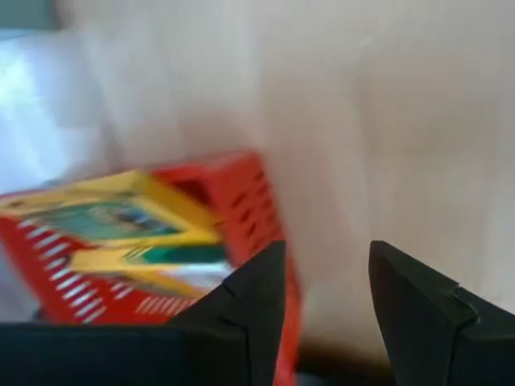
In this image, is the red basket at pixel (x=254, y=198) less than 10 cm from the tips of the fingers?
yes

